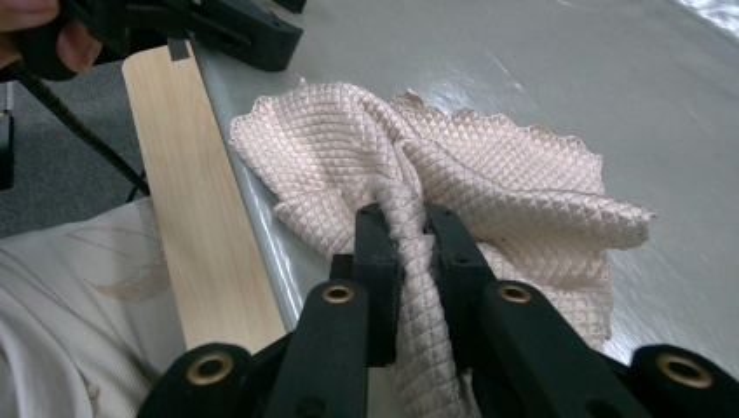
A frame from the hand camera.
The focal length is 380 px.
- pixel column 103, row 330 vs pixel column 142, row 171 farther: Pixel column 142, row 171
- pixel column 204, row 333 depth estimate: 29 centimetres
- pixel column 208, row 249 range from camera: 32 centimetres
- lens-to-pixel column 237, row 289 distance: 30 centimetres
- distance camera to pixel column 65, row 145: 114 centimetres
